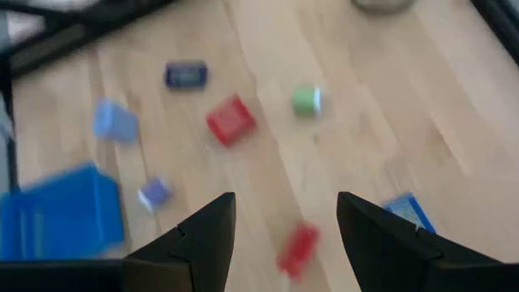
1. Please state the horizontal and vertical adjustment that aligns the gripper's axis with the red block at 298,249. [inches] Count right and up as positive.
(1, -6)
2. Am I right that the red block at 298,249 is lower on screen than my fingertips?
yes
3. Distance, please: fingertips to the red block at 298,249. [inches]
8
